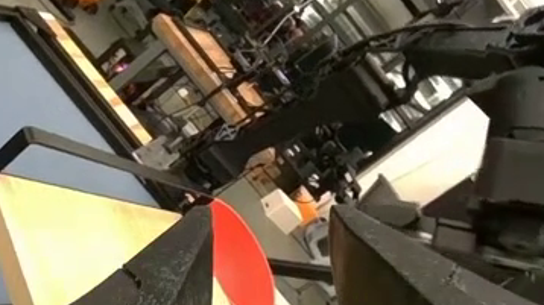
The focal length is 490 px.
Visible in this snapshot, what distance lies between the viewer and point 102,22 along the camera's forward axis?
351.4cm

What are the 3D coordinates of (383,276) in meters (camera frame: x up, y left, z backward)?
(-0.019, -0.017, -0.079)

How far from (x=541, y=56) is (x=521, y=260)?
0.164m

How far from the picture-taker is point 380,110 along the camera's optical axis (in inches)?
23.67

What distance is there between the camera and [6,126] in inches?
22.53

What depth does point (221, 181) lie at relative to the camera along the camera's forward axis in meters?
0.752

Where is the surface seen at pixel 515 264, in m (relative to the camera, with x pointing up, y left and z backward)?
(-0.064, -0.138, -0.295)

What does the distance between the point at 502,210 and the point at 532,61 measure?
144 millimetres

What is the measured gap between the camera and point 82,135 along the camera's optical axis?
0.718 metres

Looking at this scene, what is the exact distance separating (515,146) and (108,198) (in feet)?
0.886

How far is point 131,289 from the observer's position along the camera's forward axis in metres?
0.066

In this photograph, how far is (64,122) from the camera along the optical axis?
2.303ft

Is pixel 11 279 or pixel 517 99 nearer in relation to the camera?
pixel 11 279

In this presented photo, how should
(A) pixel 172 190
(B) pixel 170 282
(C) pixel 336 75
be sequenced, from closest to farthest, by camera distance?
(B) pixel 170 282 → (C) pixel 336 75 → (A) pixel 172 190

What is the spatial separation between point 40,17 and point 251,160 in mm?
465

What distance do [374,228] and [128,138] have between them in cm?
79.0

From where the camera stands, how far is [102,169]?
0.700 metres

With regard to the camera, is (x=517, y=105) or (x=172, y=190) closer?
(x=517, y=105)

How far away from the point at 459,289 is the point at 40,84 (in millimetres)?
760

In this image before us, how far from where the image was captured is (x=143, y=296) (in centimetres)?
6.4

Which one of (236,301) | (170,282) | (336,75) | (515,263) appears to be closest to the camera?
(170,282)

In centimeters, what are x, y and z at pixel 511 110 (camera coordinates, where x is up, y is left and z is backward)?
(2.9, -15.8, -34.1)
